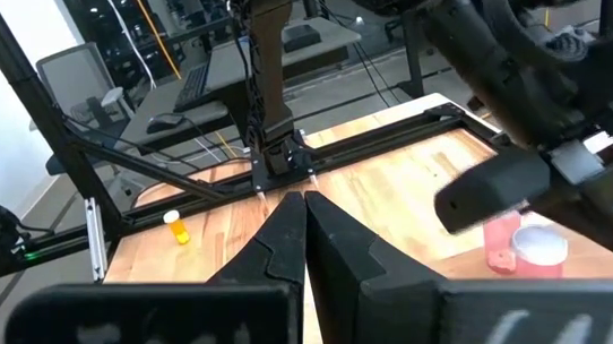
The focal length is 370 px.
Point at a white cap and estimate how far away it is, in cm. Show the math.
Position in the image: (538, 243)
Edges: (539, 226), (539, 265)
Size in the image = 265 - 226 = 39 px
Actual size ≈ 2.3 cm
Distance from the camera = focal length * actual size / size in the image = 370 * 2.3 / 39 = 21.8 cm
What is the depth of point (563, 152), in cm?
20.3
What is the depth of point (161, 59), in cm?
358.3
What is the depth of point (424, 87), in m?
2.912
